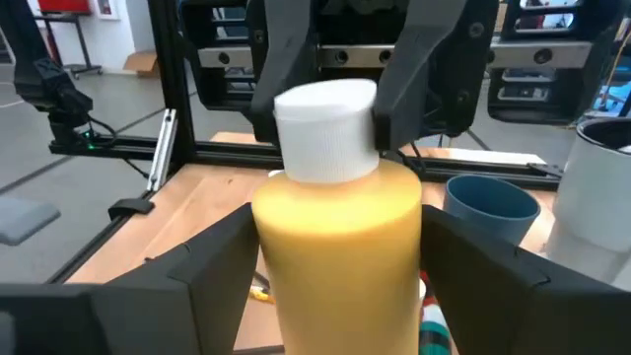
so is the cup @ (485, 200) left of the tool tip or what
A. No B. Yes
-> A
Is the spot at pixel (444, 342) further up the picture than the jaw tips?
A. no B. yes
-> A
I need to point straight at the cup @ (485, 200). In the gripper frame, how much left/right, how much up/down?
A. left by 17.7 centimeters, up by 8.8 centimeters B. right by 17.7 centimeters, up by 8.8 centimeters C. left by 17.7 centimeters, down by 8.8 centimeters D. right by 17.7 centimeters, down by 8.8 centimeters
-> D
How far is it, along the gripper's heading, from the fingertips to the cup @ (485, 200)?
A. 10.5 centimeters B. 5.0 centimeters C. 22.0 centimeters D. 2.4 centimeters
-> C
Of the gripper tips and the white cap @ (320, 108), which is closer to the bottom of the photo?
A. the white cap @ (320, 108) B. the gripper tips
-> B
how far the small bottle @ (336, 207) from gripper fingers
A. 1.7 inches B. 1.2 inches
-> B
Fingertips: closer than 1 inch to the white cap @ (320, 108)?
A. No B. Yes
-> A
